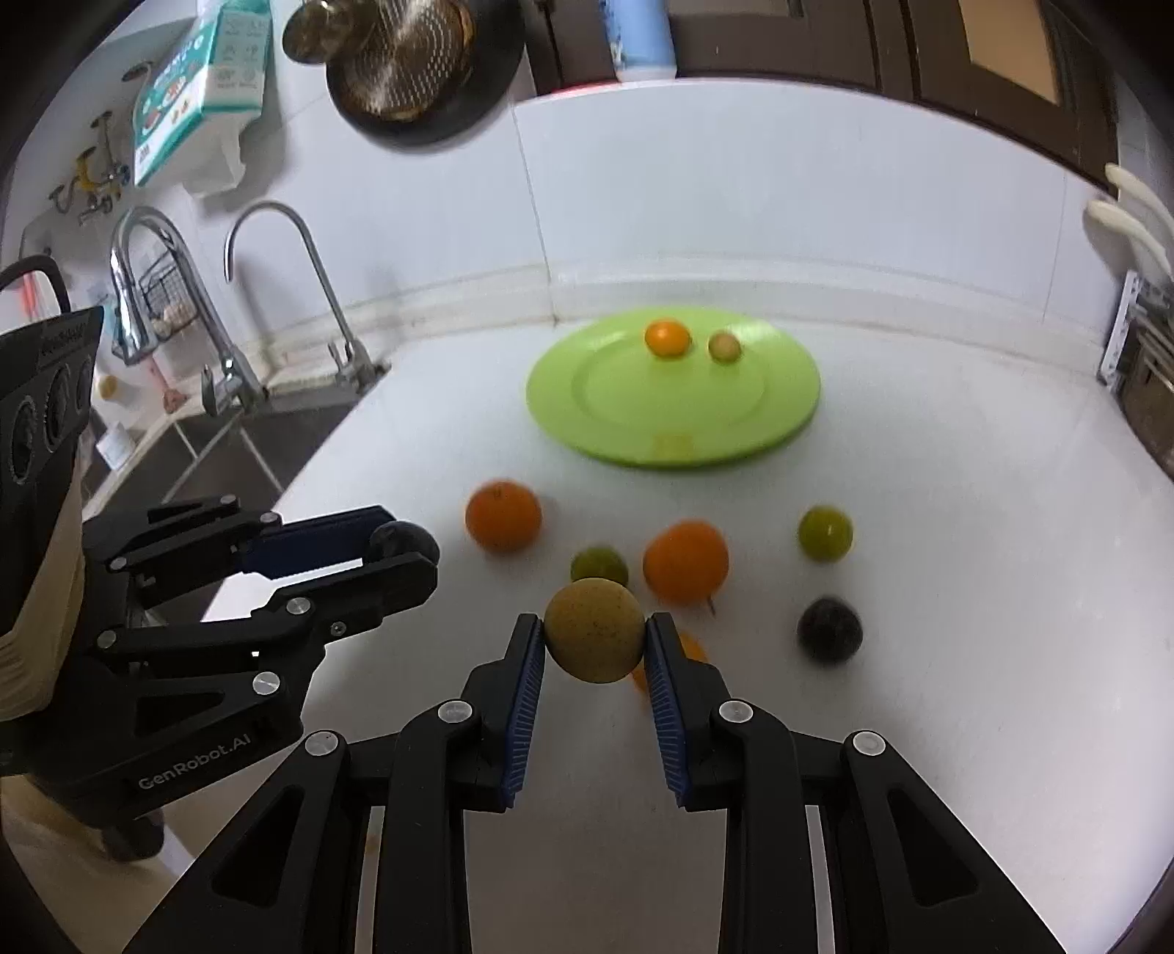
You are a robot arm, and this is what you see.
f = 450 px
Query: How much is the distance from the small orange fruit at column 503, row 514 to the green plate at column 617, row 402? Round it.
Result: Approx. 14 cm
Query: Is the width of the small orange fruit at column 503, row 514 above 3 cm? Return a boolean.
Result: True
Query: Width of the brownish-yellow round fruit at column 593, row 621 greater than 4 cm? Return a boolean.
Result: False
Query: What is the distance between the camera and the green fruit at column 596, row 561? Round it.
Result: Approx. 21 cm
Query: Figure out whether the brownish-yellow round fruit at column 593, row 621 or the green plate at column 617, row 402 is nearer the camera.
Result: The brownish-yellow round fruit
